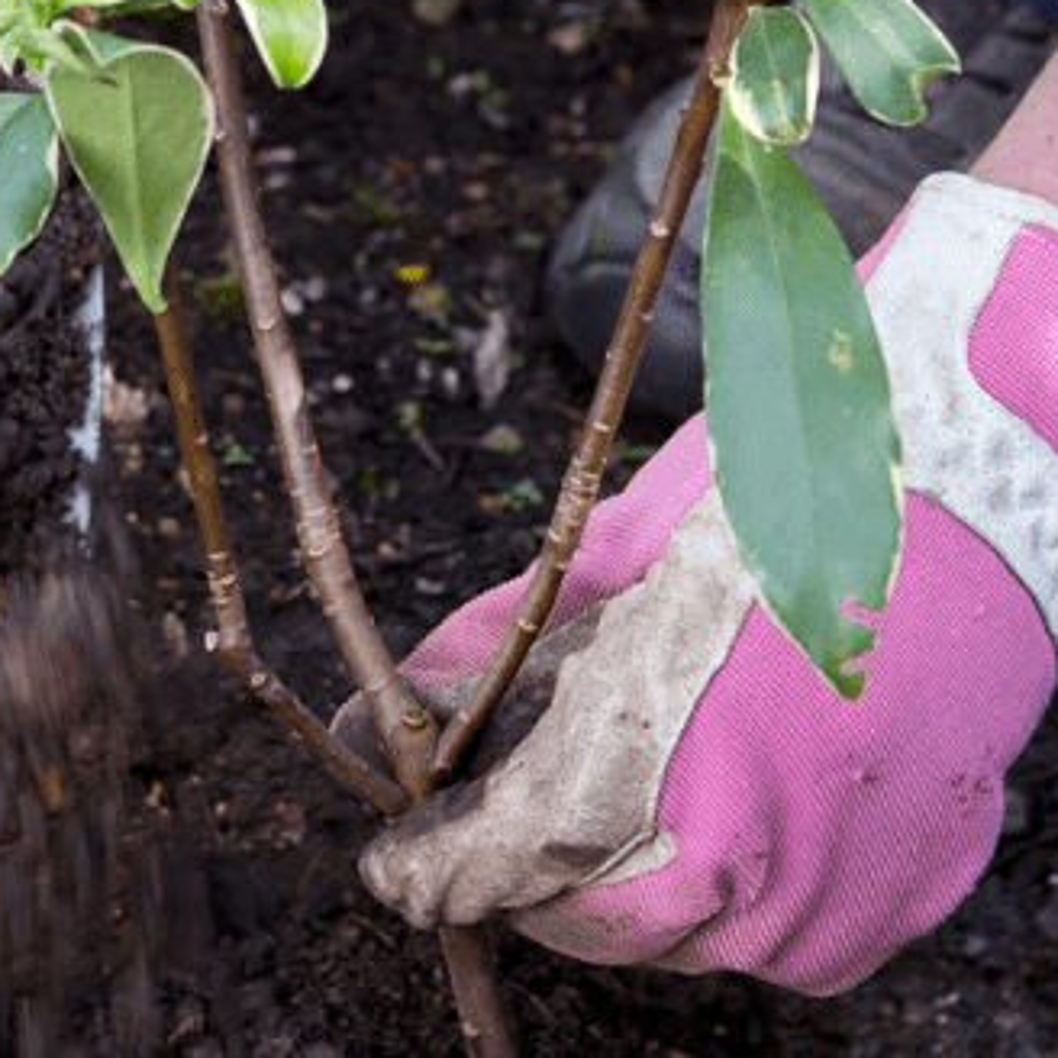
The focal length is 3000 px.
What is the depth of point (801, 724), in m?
0.54
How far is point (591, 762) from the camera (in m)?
0.53
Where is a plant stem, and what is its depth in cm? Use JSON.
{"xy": [624, 353], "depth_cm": 49.4}
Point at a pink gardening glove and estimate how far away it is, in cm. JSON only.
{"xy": [737, 711], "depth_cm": 53.6}
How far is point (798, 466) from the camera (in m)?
0.44
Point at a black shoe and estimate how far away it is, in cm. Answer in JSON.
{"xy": [827, 162], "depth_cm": 78.9}
